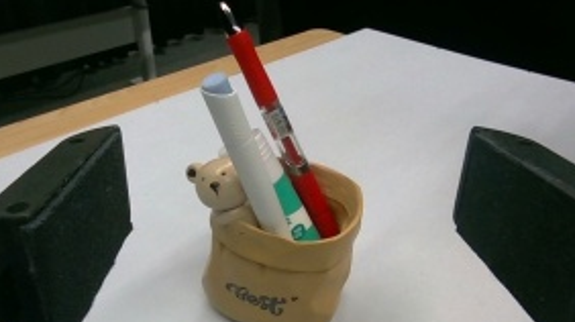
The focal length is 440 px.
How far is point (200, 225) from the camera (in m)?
0.33
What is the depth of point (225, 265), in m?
0.23
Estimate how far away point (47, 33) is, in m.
1.62
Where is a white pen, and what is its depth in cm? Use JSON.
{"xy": [221, 96], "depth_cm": 16.6}
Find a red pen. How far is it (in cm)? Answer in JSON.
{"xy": [241, 45], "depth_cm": 22.1}
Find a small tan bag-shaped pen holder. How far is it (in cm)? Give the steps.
Location: (274, 278)
Edges: (213, 231), (350, 262)
Size in pixels = √((350 − 213)² + (262 − 231)²) = 140 px
Physical size ≈ 7.1 cm
Depth = focal length × physical size ÷ size in pixels = 440 × 7.1 ÷ 140 = 22.3 cm
